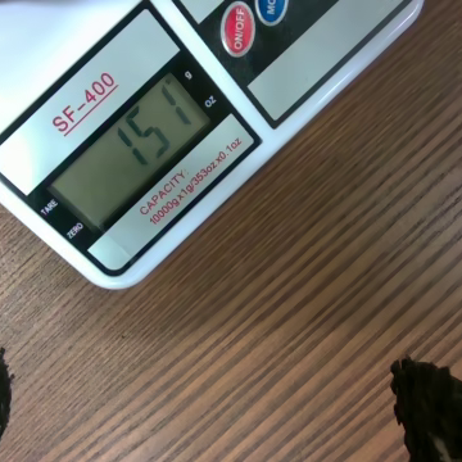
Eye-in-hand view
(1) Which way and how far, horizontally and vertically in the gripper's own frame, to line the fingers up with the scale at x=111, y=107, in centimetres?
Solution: left 3.0 centimetres; up 5.1 centimetres
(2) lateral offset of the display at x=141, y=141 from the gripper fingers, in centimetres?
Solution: left 2.2 centimetres
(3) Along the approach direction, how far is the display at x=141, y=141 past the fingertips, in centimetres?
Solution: 5.8 centimetres
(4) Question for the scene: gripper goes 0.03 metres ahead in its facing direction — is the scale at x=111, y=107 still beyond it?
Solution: yes
